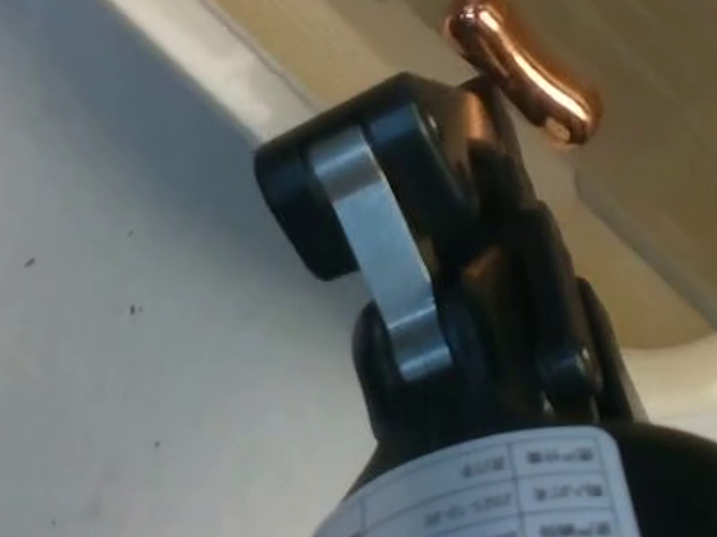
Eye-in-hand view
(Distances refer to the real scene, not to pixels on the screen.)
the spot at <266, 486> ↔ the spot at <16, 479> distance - 10.5 centimeters
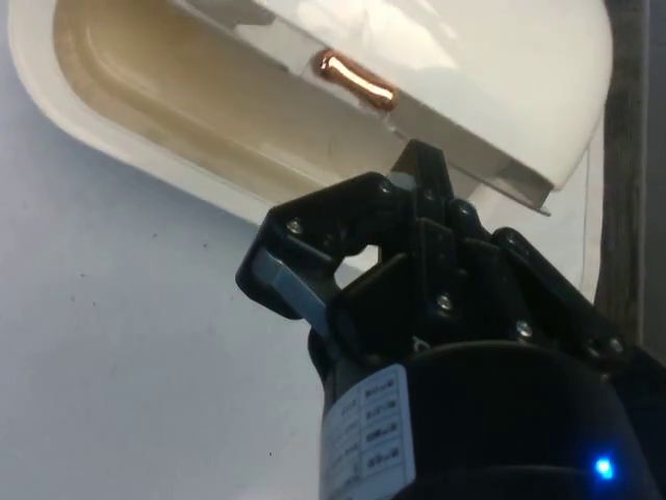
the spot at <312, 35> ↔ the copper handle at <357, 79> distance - 2.9 centimeters
